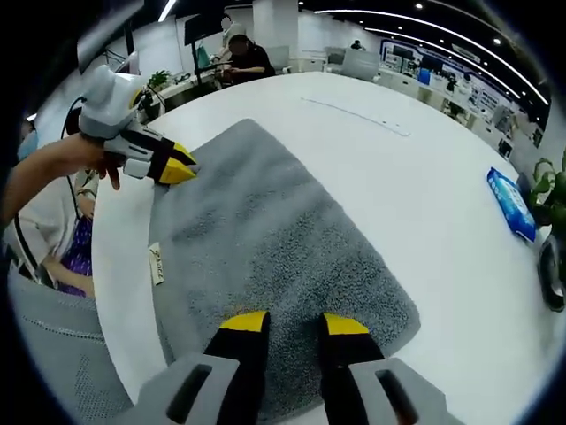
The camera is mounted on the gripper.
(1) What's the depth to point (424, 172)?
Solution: 22.6 centimetres
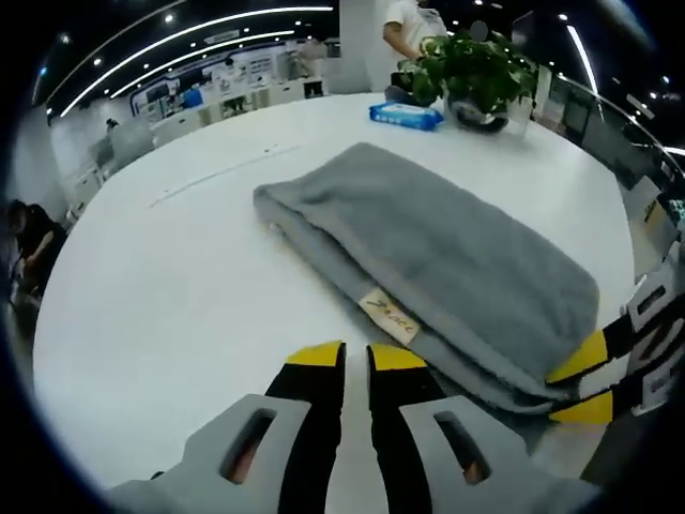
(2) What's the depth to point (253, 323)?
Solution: 14.1 centimetres
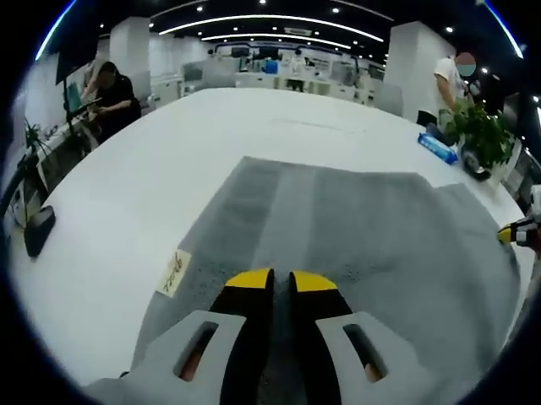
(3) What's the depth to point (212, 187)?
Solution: 19.0 centimetres
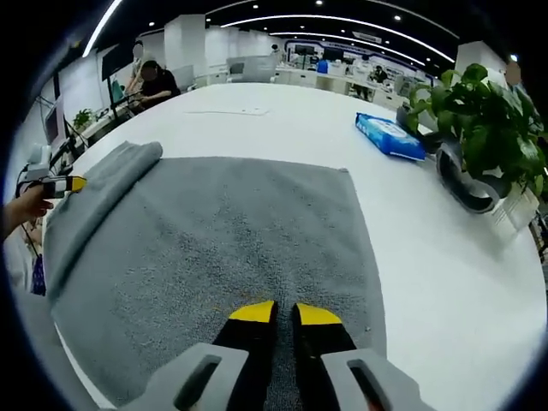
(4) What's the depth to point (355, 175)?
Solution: 22.8 centimetres
